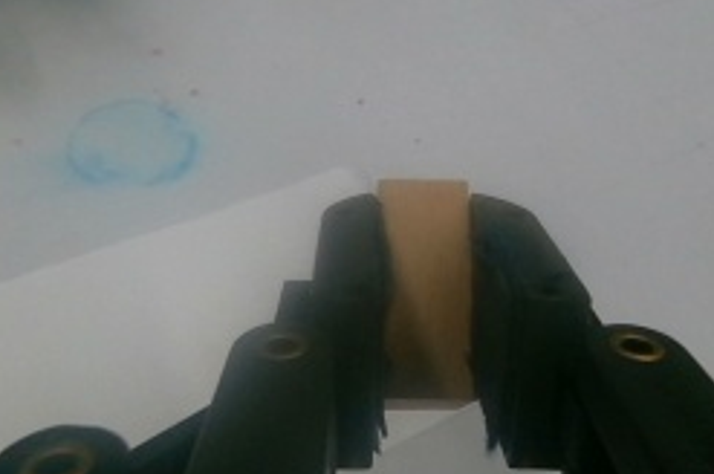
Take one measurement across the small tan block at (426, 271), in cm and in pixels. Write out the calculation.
Real size: about 3.7 cm
Endpoints: (423, 181), (432, 409)
Size in the image = sqrt((432 - 423)^2 + (409 - 181)^2) = 228 px
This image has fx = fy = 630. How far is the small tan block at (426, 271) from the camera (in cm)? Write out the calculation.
Distance from the camera = focal length * real size / size in the image = 630 * 3.7 / 228 = 10.2 cm
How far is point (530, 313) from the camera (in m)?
0.077
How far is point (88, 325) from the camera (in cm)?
20.3
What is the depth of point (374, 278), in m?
0.084
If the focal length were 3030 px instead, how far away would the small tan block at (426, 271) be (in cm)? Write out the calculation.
Distance from the camera = focal length * real size / size in the image = 3030 * 3.7 / 228 = 49.2 cm
